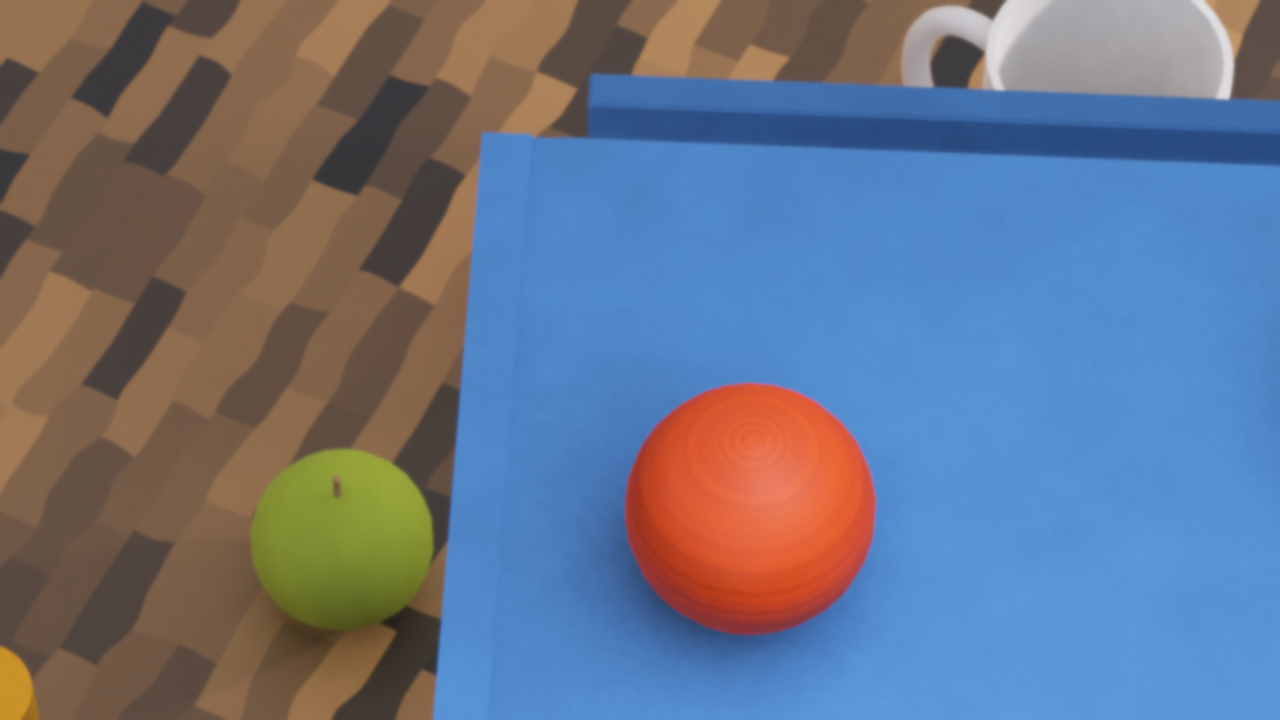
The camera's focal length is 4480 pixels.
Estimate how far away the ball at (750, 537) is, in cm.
100.0
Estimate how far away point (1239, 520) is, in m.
1.044
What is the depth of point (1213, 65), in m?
1.535
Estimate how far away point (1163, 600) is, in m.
1.032
